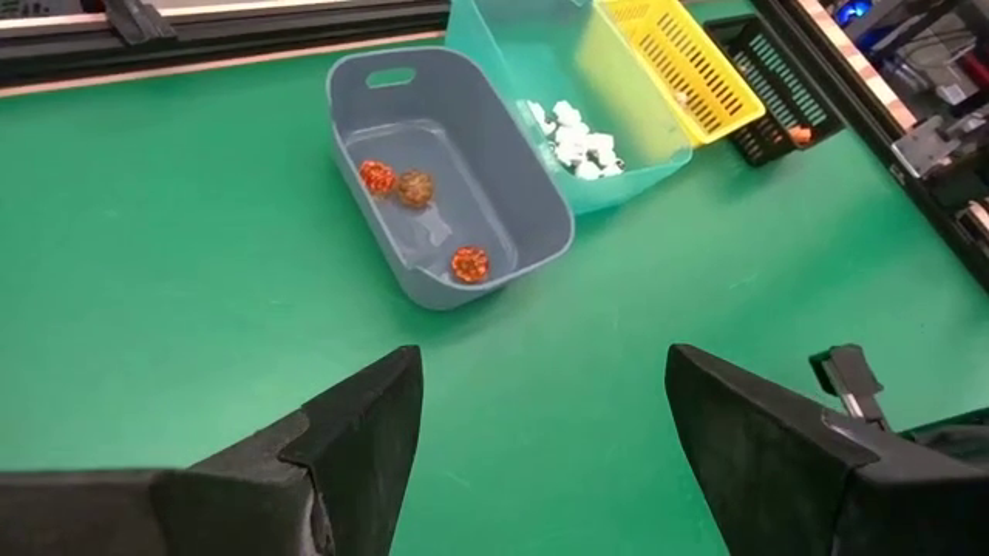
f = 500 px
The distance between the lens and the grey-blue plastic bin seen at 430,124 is 351 mm.
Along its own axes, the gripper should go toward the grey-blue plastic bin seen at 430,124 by 59 mm to the left and 40 mm up.
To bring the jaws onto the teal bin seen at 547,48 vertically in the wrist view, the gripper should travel 101 mm up.
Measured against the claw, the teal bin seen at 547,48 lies right.
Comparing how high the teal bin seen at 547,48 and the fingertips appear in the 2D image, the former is higher.
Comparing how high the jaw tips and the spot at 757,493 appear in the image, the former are higher.
